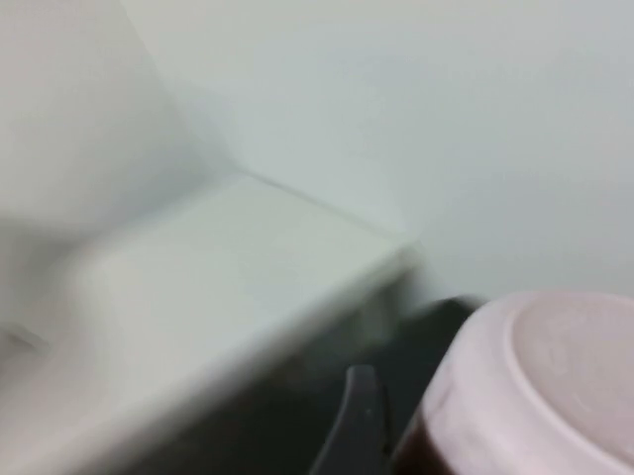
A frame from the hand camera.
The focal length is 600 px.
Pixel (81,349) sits 82.8 cm from the camera.
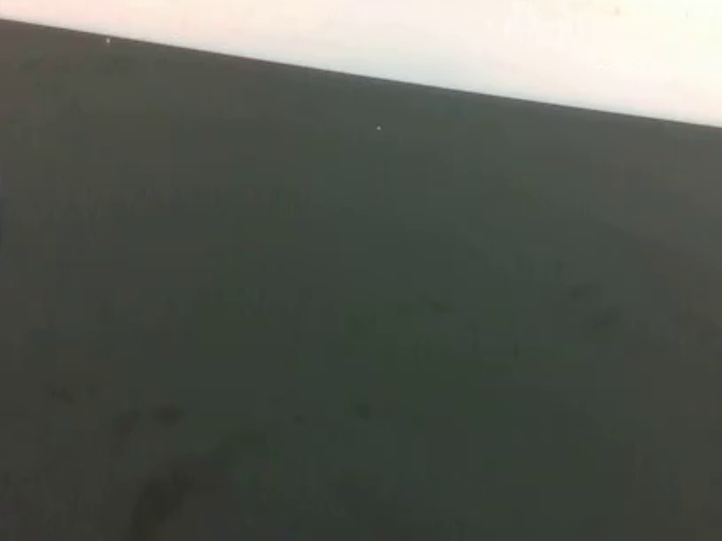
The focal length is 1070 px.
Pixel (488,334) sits 41.3 cm from the camera.
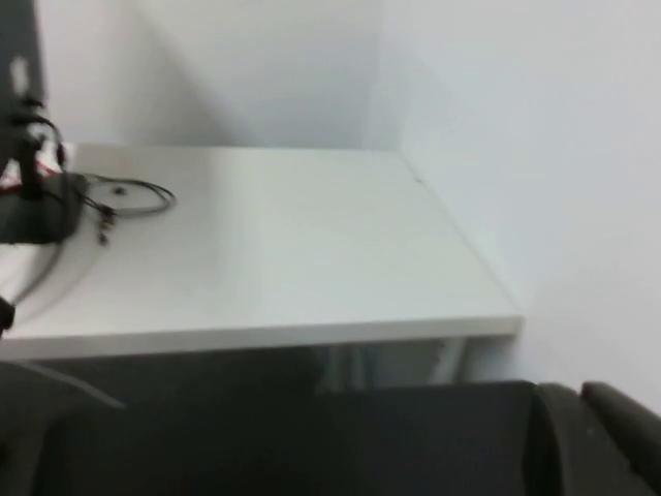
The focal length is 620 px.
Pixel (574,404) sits 10.3 cm from the camera.
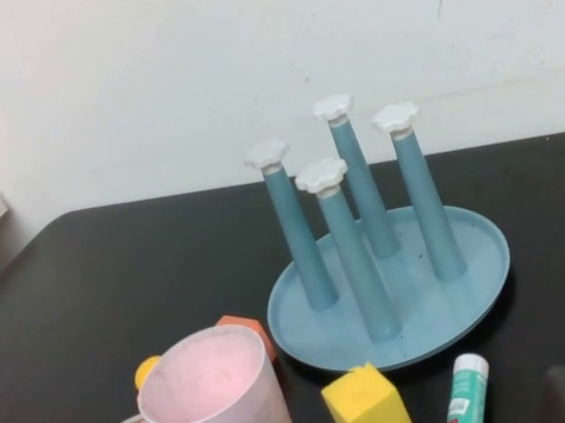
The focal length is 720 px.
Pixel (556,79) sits 55.3 cm from the camera.
